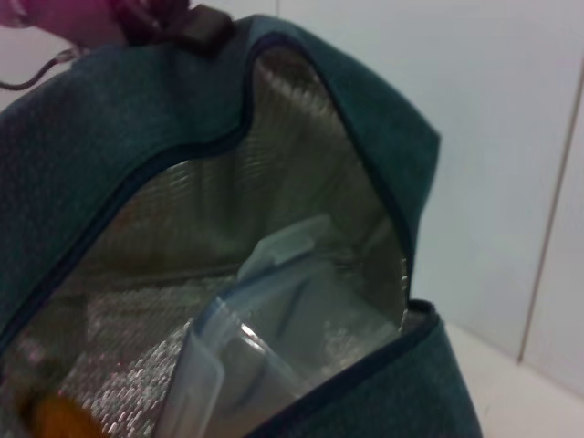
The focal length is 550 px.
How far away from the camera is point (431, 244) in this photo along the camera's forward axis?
1.591 feet

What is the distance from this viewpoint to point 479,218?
1.437 ft

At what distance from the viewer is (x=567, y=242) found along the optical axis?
1.259ft

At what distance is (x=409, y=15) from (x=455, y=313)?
25.3 centimetres

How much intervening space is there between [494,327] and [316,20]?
334 millimetres

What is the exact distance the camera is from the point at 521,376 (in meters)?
0.425

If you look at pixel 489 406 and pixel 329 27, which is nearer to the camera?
pixel 489 406

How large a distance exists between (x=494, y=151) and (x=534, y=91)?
0.172 ft

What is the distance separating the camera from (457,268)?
1.530 ft

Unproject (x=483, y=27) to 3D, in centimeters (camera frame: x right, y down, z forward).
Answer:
(13.4, -14.0, 40.4)

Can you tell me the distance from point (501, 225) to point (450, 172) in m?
0.060

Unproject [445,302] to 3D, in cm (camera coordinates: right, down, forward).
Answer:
(12.9, 7.1, 48.4)

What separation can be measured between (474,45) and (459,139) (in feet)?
0.232

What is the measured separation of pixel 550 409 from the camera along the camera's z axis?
15.42 inches

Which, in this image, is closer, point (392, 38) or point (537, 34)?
point (537, 34)

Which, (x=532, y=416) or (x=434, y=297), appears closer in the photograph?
(x=532, y=416)

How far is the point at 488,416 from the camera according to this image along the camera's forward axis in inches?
15.91

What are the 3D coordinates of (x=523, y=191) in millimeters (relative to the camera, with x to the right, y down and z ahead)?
(163, -22, 403)

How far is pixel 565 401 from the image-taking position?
39.3 centimetres

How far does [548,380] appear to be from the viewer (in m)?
0.412

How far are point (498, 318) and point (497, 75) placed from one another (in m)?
0.187
